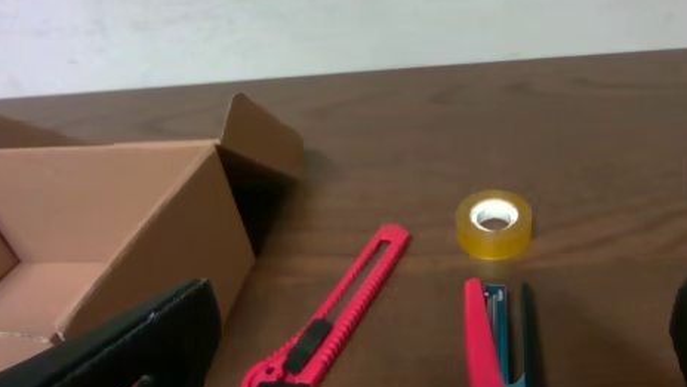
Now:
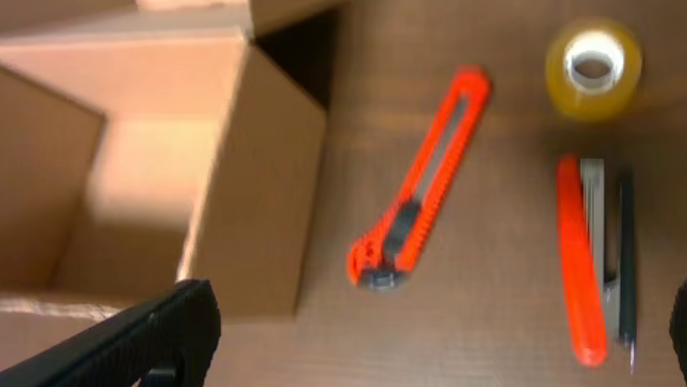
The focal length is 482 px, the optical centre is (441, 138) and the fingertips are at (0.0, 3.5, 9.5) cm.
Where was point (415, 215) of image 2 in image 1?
[326, 333]
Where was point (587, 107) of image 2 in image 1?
[490, 246]
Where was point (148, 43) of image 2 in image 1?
[118, 147]
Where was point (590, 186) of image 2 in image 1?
[493, 305]
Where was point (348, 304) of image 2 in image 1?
out of view
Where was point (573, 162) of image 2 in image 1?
[478, 284]
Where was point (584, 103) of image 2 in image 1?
[487, 242]
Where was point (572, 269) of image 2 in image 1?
[478, 369]
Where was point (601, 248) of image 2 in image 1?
[506, 356]
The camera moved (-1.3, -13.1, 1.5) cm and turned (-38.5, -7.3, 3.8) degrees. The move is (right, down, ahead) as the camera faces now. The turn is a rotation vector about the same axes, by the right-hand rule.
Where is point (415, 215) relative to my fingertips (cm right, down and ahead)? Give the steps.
In image 1: (326, 333)
Lens distortion: small
Without the rotation = (326, 333) rotated by (38.5, 7.3, -3.8) degrees = (396, 0)
Parallax in y = 0 - 215 = -215 px
Pixels from centre = 0 - 138 = -138 px
Depth = (focal length × move down - pixels from centre × move ahead) / parallax = (482 × (-13.1) - (-138) × 1.5) / (-215) = (-6314.2 - (-207)) / (-215) = -6107.2 / (-215) = 28.4 cm
Right of the camera = (x - centre x) × depth / focal length = (415 - 441) × 28.4 / 482 = -1.5 cm
Down from the camera = (y - centre y) × depth / focal length = (215 - 138) × 28.4 / 482 = 4.5 cm
Offset = (right, down, depth) - fingertips = (-1.5, 4.5, 28.4) - (0.0, 3.5, 9.5) = (-1.5, 1.0, 18.9) cm
Between the fingers? no
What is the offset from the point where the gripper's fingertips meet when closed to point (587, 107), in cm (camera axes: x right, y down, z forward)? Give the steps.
In image 1: (490, 246)
Lens distortion: small
Without the rotation = (490, 246) rotated by (38.5, 7.3, -3.8) degrees = (559, -104)
Parallax in y = -104 - 107 = -211 px
Pixels from centre = -104 - 138 = -242 px
Depth = (focal length × move down - pixels from centre × move ahead) / parallax = (482 × (-13.1) - (-242) × 1.5) / (-211) = (-6314.2 - (-363)) / (-211) = -5951.2 / (-211) = 28.2 cm
Right of the camera = (x - centre x) × depth / focal length = (587 - 441) × 28.2 / 482 = 8.5 cm
Down from the camera = (y - centre y) × depth / focal length = (107 - 138) × 28.2 / 482 = -1.8 cm
Offset = (right, down, depth) - fingertips = (8.5, -1.8, 28.2) - (0.0, 3.5, 9.5) = (8.5, -5.3, 18.7) cm
Between the fingers? no
